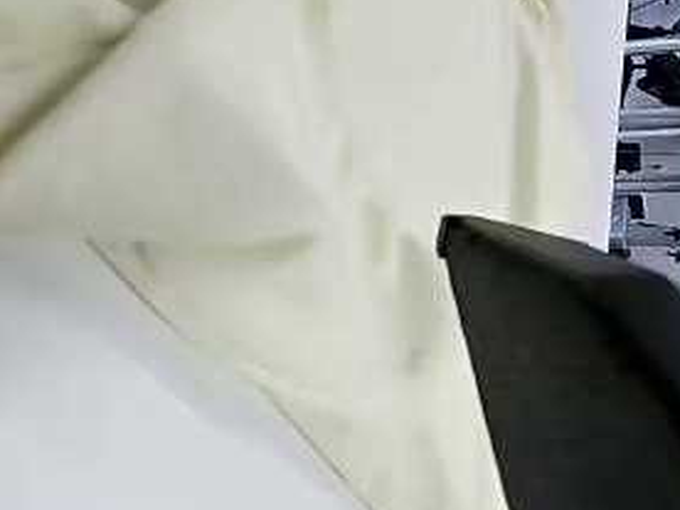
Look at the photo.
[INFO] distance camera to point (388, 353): 8.5 in
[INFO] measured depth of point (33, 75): 3.5 in
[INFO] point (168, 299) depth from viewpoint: 5.4 in
